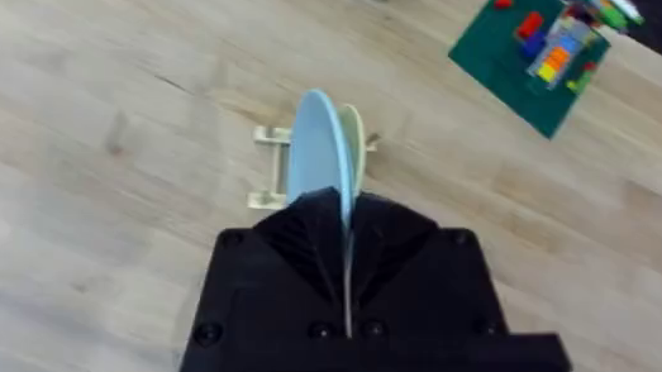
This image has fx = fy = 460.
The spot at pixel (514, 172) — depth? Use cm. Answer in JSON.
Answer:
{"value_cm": 53.1}
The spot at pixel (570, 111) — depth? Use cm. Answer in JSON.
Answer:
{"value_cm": 55.4}
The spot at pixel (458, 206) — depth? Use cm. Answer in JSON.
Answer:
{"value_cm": 51.3}
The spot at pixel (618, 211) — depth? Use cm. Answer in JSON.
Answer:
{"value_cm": 55.3}
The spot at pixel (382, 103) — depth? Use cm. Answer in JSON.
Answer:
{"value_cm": 50.9}
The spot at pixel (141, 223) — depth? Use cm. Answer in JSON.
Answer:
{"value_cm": 44.9}
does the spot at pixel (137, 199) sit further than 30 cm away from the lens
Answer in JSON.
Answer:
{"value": true}
